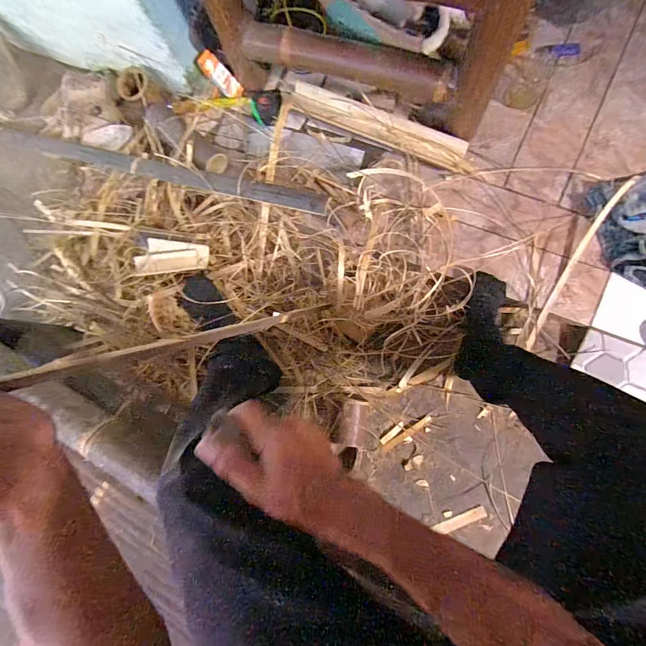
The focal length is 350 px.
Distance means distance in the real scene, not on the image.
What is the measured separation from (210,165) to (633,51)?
99.8cm

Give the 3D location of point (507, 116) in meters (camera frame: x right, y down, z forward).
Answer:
(0.423, -0.473, 0.795)

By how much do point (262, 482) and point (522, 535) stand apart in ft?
1.28

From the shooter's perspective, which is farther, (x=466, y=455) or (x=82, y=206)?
(x=82, y=206)

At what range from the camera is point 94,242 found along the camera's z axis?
0.84 m

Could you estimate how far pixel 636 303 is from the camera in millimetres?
713

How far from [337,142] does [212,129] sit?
33.3cm

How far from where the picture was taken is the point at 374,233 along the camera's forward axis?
2.515 ft

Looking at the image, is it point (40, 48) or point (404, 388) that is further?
point (40, 48)

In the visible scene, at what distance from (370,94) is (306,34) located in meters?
0.19

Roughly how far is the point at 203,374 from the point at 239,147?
586mm

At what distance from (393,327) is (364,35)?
0.64m

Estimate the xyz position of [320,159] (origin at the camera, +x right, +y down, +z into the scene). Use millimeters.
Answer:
(-5, -405, 856)

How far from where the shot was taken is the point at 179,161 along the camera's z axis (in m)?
0.83

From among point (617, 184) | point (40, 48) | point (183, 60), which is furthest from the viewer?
point (40, 48)

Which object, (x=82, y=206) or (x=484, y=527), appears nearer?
(x=484, y=527)

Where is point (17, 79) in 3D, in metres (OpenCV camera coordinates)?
(-0.871, -0.696, 0.987)

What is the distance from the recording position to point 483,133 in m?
0.79

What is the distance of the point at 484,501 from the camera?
76.2cm

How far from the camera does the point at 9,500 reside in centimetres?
18.3

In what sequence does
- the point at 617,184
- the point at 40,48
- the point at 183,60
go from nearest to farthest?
the point at 617,184
the point at 183,60
the point at 40,48

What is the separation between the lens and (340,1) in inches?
27.96

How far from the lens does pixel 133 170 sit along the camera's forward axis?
84.1 cm
